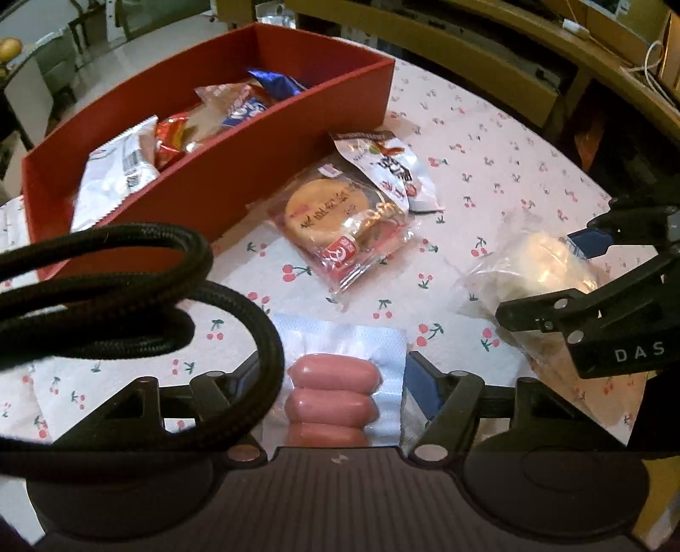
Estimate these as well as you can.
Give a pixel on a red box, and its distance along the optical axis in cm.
(213, 187), 17 cm
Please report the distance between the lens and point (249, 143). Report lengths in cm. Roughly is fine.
16 cm
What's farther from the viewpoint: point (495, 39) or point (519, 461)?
point (495, 39)
